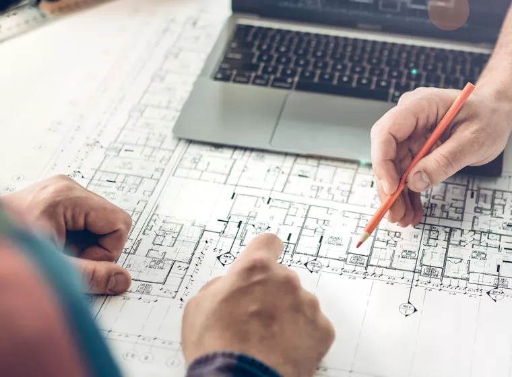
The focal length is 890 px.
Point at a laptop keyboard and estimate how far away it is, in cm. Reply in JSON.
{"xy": [341, 63], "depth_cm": 91.5}
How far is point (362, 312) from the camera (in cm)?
71.9
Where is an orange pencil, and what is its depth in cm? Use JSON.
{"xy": [415, 161], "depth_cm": 76.6}
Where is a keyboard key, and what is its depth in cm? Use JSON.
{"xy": [342, 90], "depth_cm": 89.0}
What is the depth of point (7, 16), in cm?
102.5
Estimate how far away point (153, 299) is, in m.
0.734
